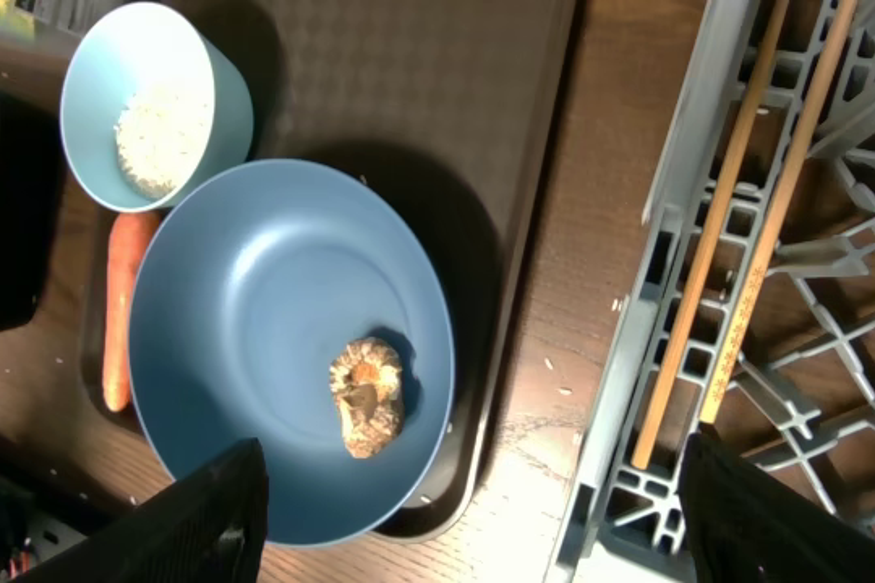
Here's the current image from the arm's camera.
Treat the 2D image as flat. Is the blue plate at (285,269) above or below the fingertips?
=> above
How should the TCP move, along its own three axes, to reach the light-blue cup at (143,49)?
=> 20.8 cm left, then 7.2 cm up, then 27.9 cm forward
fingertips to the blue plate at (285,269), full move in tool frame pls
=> 11.8 cm left, then 5.1 cm down, then 22.2 cm forward
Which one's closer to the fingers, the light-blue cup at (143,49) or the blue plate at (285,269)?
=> blue plate
